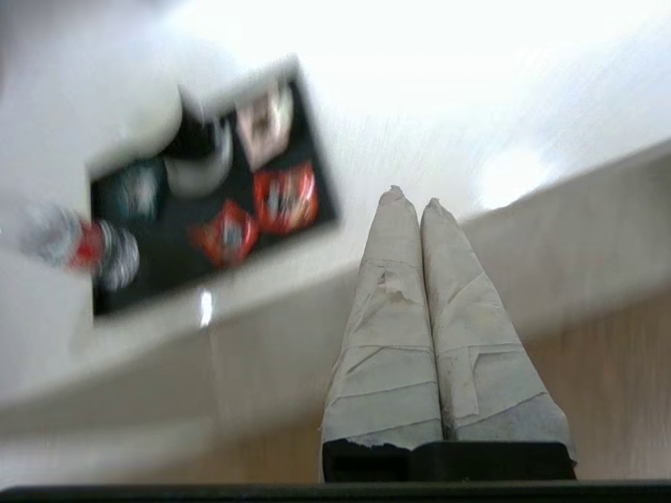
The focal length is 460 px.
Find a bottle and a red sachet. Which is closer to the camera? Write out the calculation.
Bottle: pixel (39, 229), depth: about 48.2 cm
Red sachet: pixel (284, 187), depth: about 55.4 cm
Depths: 48.2 < 55.4
Closer to the camera: bottle
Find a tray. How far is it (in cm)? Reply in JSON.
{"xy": [177, 267], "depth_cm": 57.0}
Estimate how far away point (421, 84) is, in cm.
53.2
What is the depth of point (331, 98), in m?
0.569
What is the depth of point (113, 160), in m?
0.663
